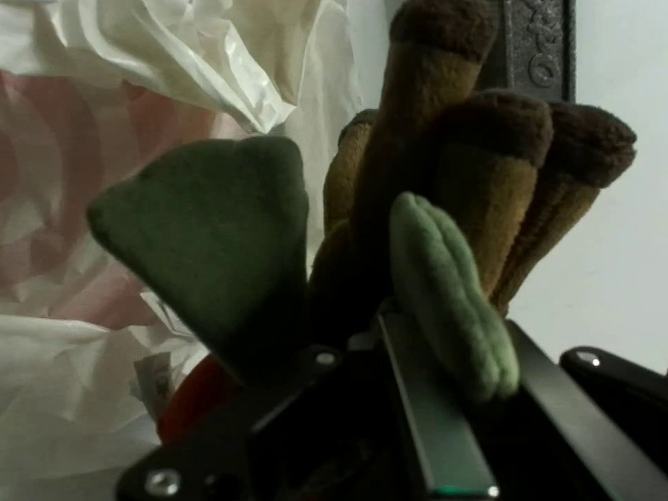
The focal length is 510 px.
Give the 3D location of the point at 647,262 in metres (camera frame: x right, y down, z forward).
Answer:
(0.254, 0.010, 0.417)

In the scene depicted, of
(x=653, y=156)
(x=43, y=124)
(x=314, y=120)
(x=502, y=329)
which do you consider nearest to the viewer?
(x=502, y=329)

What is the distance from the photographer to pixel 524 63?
0.976ft

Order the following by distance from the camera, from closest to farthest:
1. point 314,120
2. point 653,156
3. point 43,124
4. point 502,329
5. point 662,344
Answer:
point 502,329, point 43,124, point 314,120, point 653,156, point 662,344

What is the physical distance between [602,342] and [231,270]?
395 mm

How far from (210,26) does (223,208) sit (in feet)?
0.507

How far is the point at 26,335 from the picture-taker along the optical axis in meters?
0.272

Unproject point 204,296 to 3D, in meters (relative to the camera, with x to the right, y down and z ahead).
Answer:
(-0.034, 0.012, 0.134)

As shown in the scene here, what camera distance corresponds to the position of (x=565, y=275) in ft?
1.298

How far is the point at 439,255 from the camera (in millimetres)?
112

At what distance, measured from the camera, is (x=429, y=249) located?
11.3 centimetres

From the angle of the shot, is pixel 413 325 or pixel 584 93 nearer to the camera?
pixel 413 325

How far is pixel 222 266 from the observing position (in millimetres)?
136

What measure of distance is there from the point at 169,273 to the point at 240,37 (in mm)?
178

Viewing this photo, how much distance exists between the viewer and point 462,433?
0.085m

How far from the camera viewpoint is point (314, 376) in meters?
0.111

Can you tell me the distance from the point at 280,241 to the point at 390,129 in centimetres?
4.3

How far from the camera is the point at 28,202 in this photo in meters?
0.267

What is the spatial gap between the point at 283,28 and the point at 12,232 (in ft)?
0.590

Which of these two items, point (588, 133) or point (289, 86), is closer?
point (588, 133)

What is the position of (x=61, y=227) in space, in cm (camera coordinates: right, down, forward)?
(-14.8, -1.3, 27.5)

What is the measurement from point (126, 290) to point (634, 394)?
10.34 inches
